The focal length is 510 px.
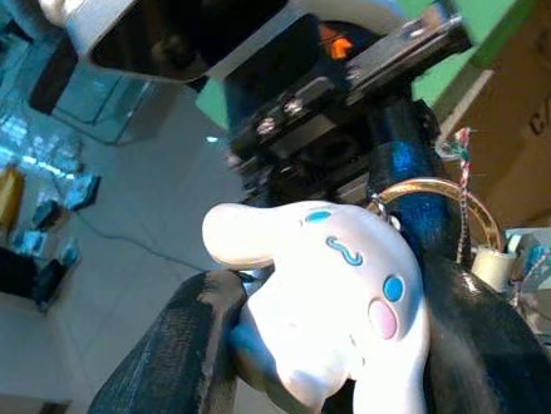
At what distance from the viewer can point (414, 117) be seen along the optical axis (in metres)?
0.124

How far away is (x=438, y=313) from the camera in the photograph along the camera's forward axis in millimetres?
80

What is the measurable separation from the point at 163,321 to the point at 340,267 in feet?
0.096

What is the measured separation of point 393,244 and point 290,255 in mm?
18

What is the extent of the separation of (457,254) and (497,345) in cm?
4.8

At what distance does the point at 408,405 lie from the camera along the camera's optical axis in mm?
74

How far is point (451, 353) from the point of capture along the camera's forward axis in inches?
2.89

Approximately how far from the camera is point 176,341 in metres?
0.070

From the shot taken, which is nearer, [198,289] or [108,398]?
[108,398]

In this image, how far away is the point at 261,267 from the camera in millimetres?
101

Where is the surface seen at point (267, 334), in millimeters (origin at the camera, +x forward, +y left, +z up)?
(81, 1, -21)

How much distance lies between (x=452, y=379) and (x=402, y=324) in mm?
11

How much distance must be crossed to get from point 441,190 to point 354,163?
0.075 feet

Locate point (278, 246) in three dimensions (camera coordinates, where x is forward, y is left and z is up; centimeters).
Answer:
(9.4, 0.0, -0.7)

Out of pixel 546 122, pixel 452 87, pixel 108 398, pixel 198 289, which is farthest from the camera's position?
pixel 546 122

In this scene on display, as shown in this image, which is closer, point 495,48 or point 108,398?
point 108,398

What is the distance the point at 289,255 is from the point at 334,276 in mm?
11

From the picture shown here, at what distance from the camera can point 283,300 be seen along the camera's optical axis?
0.280 feet

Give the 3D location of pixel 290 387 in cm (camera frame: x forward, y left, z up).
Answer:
(7.7, -0.2, -2.8)

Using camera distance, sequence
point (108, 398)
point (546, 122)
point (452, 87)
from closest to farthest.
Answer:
point (108, 398)
point (452, 87)
point (546, 122)

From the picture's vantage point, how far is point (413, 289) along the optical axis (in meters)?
0.082

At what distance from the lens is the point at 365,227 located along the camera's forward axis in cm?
8.7
